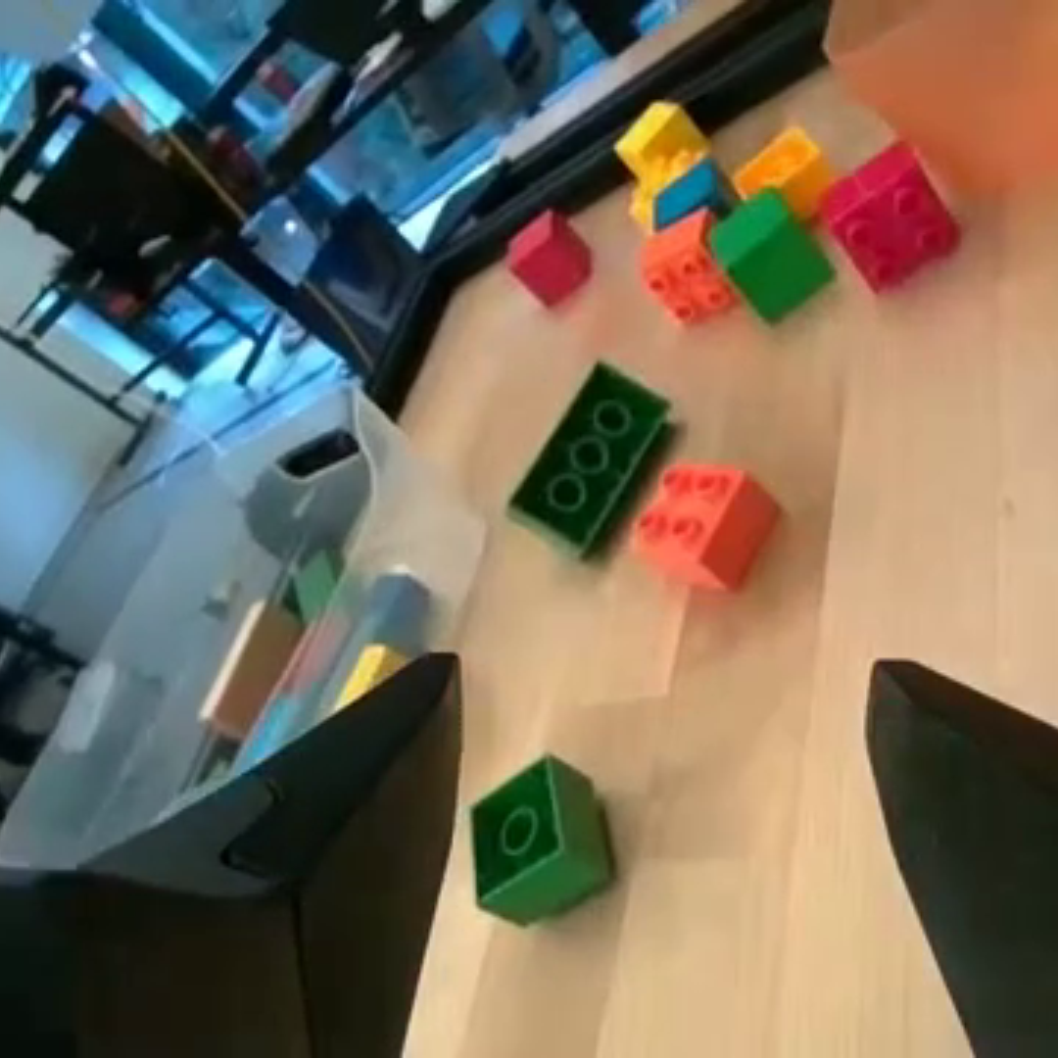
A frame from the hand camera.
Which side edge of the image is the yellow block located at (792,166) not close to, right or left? left
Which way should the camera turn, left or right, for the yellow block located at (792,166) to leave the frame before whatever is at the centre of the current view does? left
